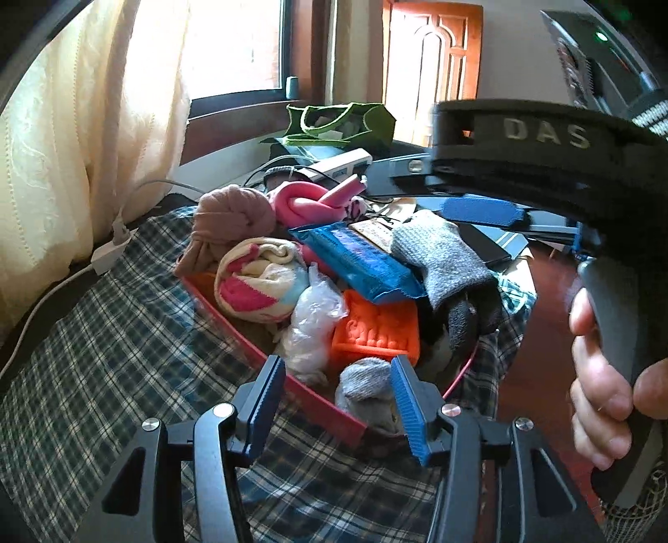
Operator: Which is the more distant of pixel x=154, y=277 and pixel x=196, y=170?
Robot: pixel x=196, y=170
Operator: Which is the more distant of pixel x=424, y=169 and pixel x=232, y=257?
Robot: pixel x=232, y=257
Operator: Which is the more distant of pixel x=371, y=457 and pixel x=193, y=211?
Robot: pixel x=193, y=211
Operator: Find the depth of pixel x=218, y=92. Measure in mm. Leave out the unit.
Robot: 591
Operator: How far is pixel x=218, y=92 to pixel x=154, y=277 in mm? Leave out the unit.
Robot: 748
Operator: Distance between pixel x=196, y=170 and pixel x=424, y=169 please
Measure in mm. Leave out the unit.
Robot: 671
